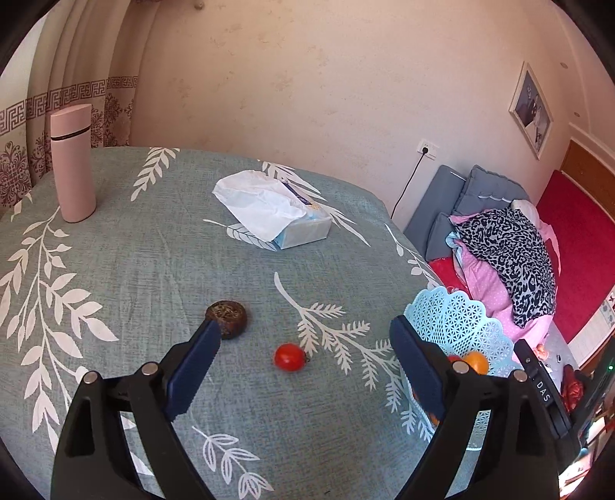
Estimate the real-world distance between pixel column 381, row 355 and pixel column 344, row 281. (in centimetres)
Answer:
approximately 11.4 cm
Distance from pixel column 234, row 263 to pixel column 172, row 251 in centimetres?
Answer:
approximately 7.7 cm
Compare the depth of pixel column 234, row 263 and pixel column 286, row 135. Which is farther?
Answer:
pixel column 286, row 135
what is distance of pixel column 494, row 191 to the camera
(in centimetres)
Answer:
approximately 121.3 cm
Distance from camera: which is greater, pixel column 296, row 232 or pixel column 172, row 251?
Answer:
pixel column 296, row 232
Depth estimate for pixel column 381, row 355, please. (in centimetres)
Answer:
approximately 24.4 cm
